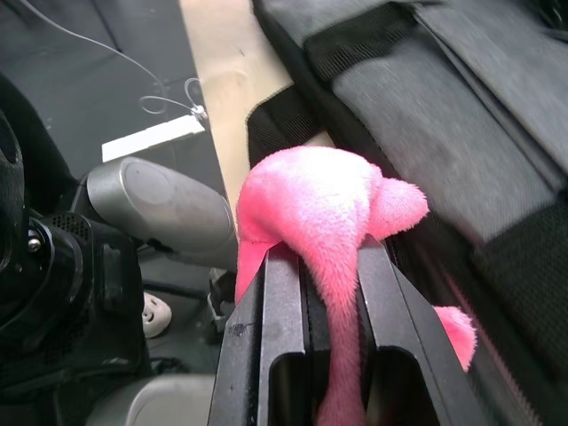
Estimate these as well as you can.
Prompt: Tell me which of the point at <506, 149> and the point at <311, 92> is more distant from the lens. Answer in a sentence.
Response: The point at <311, 92> is farther.

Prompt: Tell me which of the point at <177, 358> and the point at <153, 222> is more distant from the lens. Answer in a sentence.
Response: The point at <177, 358> is farther.

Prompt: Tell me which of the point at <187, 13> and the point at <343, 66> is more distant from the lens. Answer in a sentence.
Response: The point at <187, 13> is farther.

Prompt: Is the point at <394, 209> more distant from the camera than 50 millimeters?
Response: yes

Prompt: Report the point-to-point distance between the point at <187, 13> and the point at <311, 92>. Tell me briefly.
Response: Just about 158 millimeters.

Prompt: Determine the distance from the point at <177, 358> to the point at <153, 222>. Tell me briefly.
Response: About 661 millimeters apart.

